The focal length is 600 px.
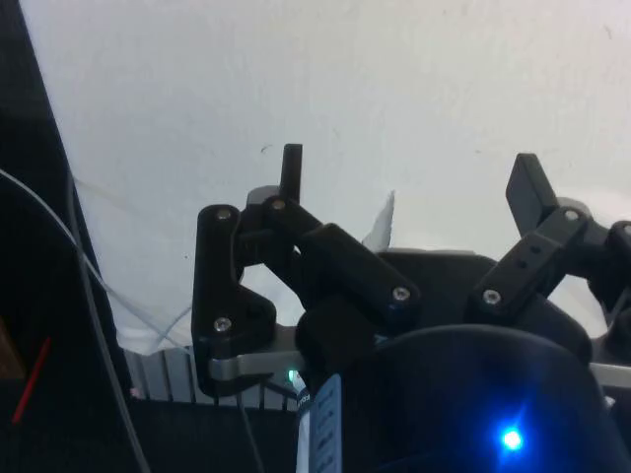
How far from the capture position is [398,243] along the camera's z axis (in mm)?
740

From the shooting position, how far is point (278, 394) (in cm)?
101.9

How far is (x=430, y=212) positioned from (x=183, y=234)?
12.02 inches

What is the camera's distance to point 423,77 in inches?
22.89

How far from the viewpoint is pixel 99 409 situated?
1066mm

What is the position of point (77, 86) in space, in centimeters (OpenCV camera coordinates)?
(-24.5, -16.4, 61.7)

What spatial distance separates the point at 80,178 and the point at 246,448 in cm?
58.6

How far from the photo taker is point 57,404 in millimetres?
1065

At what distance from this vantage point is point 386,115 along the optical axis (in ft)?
2.01

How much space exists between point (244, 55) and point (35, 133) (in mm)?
993

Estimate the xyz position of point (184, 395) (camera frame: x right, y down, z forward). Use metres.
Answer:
(-0.228, 0.255, 1.034)

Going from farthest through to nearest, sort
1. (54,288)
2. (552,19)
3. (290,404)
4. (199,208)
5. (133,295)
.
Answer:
1. (54,288)
2. (290,404)
3. (133,295)
4. (199,208)
5. (552,19)

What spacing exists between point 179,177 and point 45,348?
0.60m

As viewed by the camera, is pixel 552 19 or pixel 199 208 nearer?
pixel 552 19

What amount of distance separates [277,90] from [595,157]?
33.7 cm

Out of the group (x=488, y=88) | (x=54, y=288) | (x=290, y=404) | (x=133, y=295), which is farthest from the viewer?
(x=54, y=288)

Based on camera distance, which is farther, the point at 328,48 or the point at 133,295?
the point at 133,295

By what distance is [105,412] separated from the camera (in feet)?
3.49

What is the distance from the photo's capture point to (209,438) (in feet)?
3.48

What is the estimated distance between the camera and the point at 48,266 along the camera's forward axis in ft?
3.91

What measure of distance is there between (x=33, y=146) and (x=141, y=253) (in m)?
0.78

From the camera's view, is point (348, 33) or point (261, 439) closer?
point (348, 33)

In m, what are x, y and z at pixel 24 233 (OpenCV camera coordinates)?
(-0.592, -0.028, 1.222)
